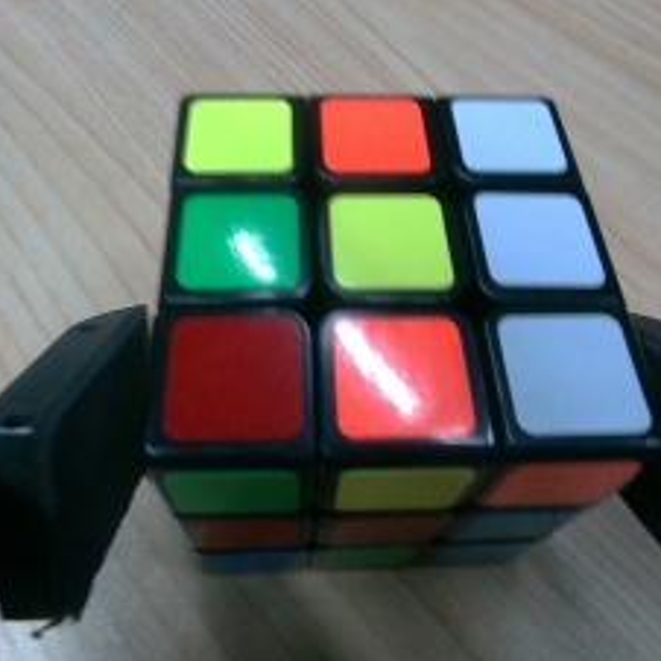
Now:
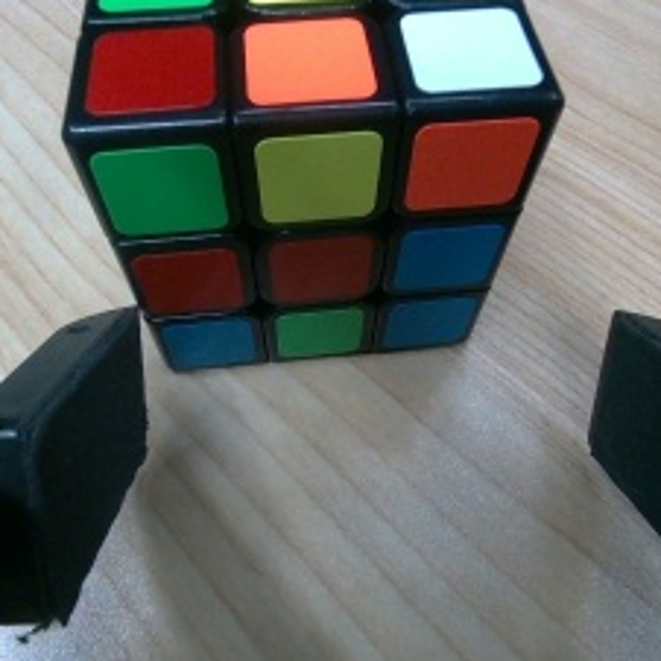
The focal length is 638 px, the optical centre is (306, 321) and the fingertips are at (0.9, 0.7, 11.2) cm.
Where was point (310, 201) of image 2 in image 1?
[386, 500]
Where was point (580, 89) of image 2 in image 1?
[636, 257]
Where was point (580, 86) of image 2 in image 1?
[636, 253]
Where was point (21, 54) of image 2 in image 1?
[67, 176]
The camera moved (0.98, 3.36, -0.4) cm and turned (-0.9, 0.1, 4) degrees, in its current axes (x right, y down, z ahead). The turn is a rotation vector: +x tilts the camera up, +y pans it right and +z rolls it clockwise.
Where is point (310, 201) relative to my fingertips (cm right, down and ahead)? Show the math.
Match in image 1: (386, 500)
Lens distortion: small
Without the rotation = (386, 500) rotated by (0.9, -0.1, -4) degrees = (396, 483)
Shift in y = 483 - 201 = 282 px
Pixels from centre = 483 - 321 = 162 px
Depth = (focal length × move down - pixels from centre × move ahead) / shift = (638 × 3.36 - 162 × (-0.4)) / 282 = (2143.68 - (-64.8)) / 282 = 2208.48 / 282 = 7.8 cm
Right of the camera = (x - centre x) × depth / focal length = (310 - 306) × 7.8 / 638 = 0.0 cm
Down from the camera = (y - centre y) × depth / focal length = (201 - 321) × 7.8 / 638 = -1.5 cm
Offset = (right, down, depth) - fingertips = (0.0, -1.5, 7.8) - (0.9, 0.7, 11.2) = (-0.9, -2.2, -3.4) cm
Would the fingertips close on that exact spot? no
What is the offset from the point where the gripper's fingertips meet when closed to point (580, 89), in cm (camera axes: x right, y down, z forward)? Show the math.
Match in image 1: (636, 257)
Lens distortion: small
Without the rotation = (636, 257) rotated by (0.9, -0.1, -4) degrees = (630, 224)
Shift in y = 224 - 89 = 135 px
Pixels from centre = 224 - 321 = -97 px
Depth = (focal length × move down - pixels from centre × move ahead) / shift = (638 × 3.36 - (-97) × (-0.4)) / 135 = (2143.68 - 38.8) / 135 = 2104.88 / 135 = 15.6 cm
Right of the camera = (x - centre x) × depth / focal length = (580 - 306) × 15.6 / 638 = 6.7 cm
Down from the camera = (y - centre y) × depth / focal length = (89 - 321) × 15.6 / 638 = -5.7 cm
Offset = (right, down, depth) - fingertips = (6.7, -5.7, 15.6) - (0.9, 0.7, 11.2) = (5.8, -6.4, 4.4) cm
Would the fingertips close on that exact spot? no
